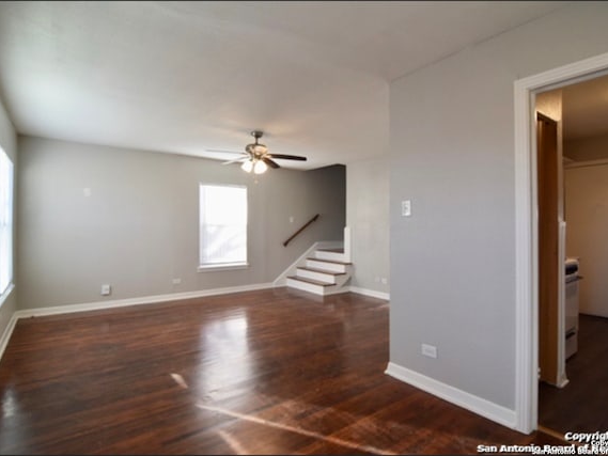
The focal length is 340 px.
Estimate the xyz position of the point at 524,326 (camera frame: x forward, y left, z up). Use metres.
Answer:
(2.10, -1.37, -0.61)

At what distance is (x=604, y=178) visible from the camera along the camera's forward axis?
474cm

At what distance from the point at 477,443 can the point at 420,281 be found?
3.64 ft

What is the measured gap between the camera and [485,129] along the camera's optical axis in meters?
2.30

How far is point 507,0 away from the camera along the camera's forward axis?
6.09 ft

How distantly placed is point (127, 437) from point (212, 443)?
0.52 m

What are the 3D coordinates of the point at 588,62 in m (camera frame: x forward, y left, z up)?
(1.85, -1.56, 0.91)

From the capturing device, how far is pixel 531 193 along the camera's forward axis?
6.84 feet

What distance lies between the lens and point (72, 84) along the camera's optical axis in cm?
299

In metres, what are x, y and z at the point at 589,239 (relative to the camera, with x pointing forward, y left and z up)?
(4.90, -4.15, -0.17)

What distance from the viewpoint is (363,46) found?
7.62 feet

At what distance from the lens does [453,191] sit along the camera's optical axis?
2.47 meters

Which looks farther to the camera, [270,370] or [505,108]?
[270,370]

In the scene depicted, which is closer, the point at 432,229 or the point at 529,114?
the point at 529,114

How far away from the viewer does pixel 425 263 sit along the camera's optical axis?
2663 mm

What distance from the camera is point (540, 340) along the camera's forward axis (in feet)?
9.12

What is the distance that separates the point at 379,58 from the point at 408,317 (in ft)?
6.70

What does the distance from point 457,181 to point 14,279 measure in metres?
5.47

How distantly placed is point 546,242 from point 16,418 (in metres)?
4.04

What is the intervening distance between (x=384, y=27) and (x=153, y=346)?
3.59 m

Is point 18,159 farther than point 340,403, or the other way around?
point 18,159

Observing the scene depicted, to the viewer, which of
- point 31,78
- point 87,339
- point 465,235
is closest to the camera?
point 465,235

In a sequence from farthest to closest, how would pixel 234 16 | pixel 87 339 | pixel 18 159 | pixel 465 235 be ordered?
pixel 18 159 → pixel 87 339 → pixel 465 235 → pixel 234 16
